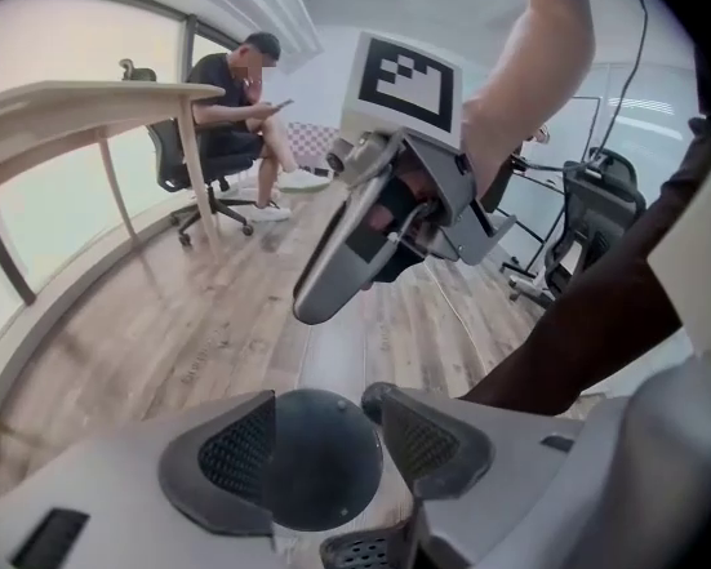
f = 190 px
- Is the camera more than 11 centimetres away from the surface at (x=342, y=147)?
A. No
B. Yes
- B
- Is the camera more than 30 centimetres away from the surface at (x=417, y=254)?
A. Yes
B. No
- B
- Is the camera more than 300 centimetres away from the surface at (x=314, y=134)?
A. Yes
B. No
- B
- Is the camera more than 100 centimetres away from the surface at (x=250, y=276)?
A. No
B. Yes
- A
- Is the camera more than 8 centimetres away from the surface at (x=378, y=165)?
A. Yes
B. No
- A
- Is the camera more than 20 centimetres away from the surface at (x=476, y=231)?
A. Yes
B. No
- B
